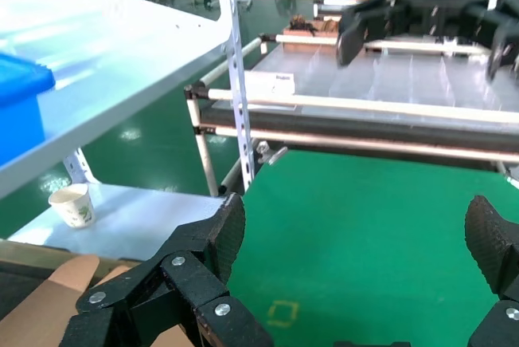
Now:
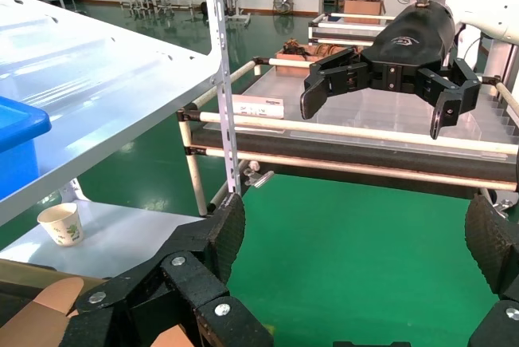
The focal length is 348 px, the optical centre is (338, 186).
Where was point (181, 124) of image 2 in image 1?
[189, 102]
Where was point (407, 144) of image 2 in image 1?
[424, 118]
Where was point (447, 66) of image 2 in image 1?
[495, 7]
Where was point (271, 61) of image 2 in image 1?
[278, 38]
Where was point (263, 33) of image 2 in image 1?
[266, 15]
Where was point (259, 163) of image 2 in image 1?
[269, 144]
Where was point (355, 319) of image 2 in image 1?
[380, 295]
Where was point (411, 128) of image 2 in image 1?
[427, 101]
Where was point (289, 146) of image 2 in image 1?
[301, 123]
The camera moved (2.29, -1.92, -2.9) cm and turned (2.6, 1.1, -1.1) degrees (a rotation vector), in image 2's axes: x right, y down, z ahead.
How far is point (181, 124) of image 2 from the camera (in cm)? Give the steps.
Same point in image 1: (189, 102)
Lens distortion: small
Corrected for the turn = (189, 102) rotated by (-2.6, -1.1, 1.1) degrees = (184, 115)
Disparity in y = 115 - 124 = -9 px, too small to triangulate
Estimated depth ~ 103.6 cm
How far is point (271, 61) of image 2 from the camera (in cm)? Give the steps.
Same point in image 1: (278, 38)
Lens distortion: small
Corrected for the turn = (278, 38) rotated by (-2.6, -1.1, 1.1) degrees = (275, 55)
Disparity in y = 55 - 61 = -6 px, too small to triangulate
Estimated depth ~ 148.8 cm
